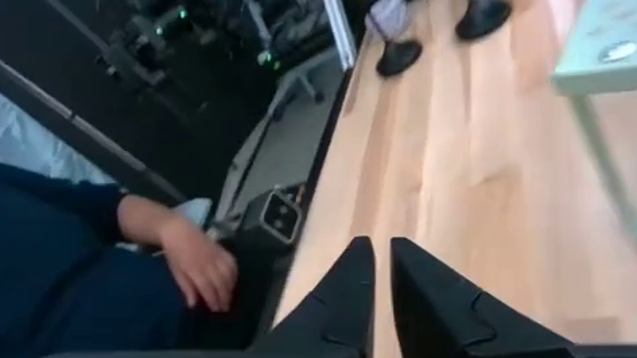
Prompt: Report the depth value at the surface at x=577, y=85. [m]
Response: 0.169 meters

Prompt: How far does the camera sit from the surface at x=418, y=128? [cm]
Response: 45.5 centimeters

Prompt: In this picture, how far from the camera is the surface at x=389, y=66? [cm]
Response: 56.7 centimeters

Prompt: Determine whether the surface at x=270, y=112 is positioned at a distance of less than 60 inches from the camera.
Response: nope

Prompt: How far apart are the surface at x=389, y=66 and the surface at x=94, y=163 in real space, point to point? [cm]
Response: 216.6 centimeters

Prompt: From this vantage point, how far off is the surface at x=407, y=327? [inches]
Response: 3.4 inches

